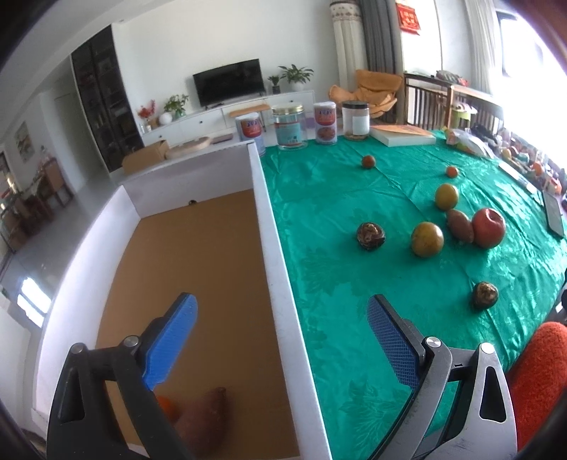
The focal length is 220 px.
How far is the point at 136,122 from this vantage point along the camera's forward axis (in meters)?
2.19

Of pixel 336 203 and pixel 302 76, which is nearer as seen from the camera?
pixel 336 203

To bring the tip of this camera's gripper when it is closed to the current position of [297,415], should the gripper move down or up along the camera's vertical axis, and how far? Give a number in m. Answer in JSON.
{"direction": "down", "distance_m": 0.063}

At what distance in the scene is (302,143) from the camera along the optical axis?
1.894 feet

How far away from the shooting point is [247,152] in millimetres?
380

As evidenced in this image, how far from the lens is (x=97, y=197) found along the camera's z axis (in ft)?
6.91

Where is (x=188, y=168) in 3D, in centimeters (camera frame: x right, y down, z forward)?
(-17.9, -12.6, 38.2)

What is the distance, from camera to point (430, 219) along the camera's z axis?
31.1 centimetres

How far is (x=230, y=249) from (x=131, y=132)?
313.6cm

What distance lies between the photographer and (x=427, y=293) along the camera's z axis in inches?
8.69

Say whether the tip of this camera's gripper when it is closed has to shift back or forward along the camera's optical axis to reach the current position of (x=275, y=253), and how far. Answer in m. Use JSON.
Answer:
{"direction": "forward", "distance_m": 0.042}

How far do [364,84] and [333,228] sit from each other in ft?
8.30

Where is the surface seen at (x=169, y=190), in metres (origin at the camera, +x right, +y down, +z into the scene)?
(-0.227, -0.088, 0.399)

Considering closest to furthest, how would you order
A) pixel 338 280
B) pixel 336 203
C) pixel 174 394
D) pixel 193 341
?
pixel 174 394
pixel 193 341
pixel 338 280
pixel 336 203

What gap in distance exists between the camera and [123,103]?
1959 millimetres

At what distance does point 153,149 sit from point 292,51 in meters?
2.18

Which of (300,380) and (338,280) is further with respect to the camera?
(338,280)

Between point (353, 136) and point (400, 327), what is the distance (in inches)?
25.08

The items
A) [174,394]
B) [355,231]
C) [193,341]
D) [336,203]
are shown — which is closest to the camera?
[174,394]

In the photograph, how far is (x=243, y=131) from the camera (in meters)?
0.52

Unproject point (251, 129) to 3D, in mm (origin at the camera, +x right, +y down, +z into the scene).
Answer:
(-77, -270, 515)

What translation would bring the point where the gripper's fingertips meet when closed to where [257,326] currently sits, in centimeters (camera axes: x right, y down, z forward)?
(-2.6, 6.7, 9.3)

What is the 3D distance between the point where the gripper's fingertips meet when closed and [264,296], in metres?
0.13

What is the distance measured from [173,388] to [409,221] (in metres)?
0.41

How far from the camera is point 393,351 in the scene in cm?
7.6

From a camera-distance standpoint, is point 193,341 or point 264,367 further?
point 193,341

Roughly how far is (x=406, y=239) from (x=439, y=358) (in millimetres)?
272
